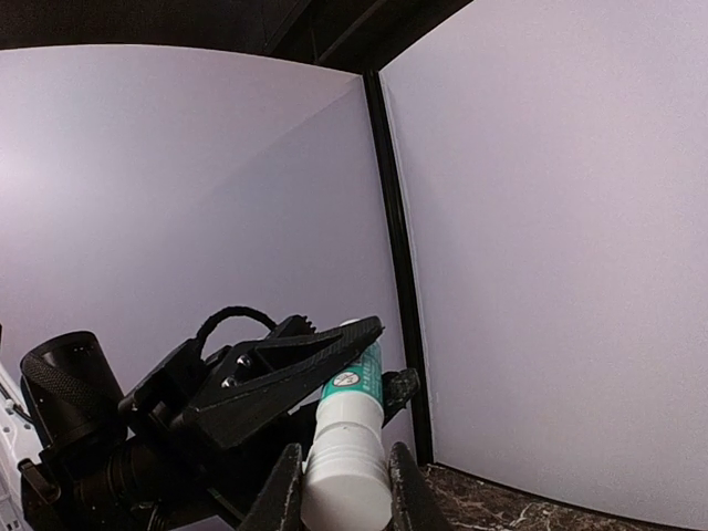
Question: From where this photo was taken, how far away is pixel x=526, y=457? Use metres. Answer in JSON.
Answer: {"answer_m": 0.588}

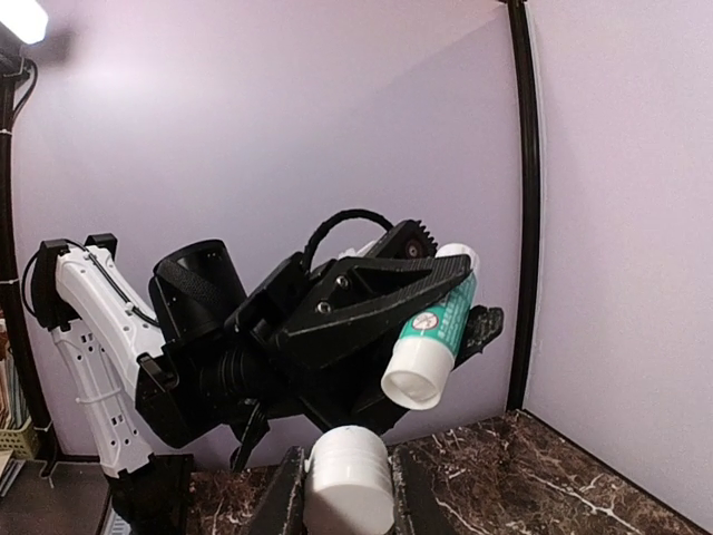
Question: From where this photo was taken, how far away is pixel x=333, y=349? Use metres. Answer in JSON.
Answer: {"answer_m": 0.152}

